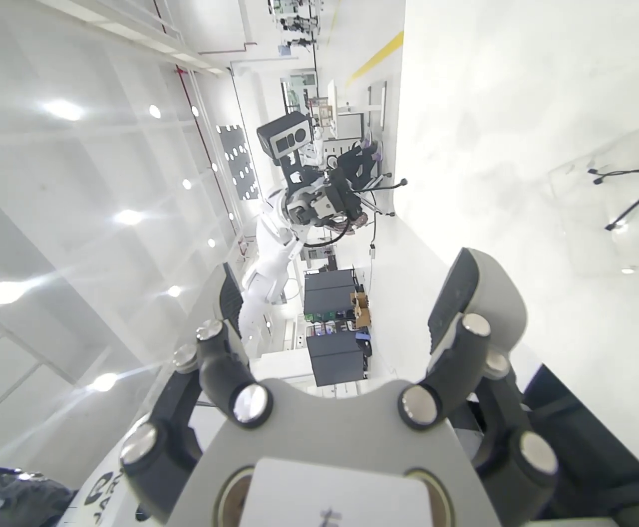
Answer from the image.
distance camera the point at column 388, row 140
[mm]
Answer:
2538 mm
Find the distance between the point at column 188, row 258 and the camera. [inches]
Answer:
215.8 in
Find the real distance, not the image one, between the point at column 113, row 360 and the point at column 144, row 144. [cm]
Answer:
431.5 cm
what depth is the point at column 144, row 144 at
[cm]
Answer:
482.2 cm
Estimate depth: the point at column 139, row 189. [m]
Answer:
4.626 m
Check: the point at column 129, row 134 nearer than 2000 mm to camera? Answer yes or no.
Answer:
No
